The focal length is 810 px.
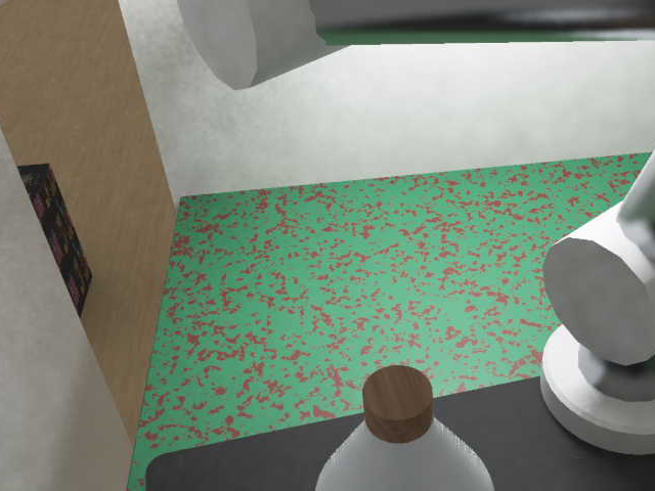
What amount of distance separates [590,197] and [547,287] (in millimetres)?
331

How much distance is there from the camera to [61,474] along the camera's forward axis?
1053 millimetres

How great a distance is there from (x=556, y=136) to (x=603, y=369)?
395mm

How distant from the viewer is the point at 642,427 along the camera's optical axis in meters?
0.64

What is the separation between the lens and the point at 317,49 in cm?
52.9

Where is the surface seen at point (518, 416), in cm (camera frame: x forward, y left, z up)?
(70.5, -16.7, -15.0)

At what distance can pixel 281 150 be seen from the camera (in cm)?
97.4

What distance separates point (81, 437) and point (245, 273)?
0.42 metres

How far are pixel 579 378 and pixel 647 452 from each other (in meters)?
0.08

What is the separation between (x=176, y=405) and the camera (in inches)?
29.71

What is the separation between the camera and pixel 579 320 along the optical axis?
0.62 meters

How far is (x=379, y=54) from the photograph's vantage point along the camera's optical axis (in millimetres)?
896

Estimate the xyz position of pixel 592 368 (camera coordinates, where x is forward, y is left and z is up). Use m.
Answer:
(0.669, -0.220, -0.103)

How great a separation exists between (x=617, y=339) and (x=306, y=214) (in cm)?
44.8

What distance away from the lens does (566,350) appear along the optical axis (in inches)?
28.03

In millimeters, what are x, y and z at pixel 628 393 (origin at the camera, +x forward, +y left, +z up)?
(656, -246, -121)

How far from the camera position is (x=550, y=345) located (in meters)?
0.72
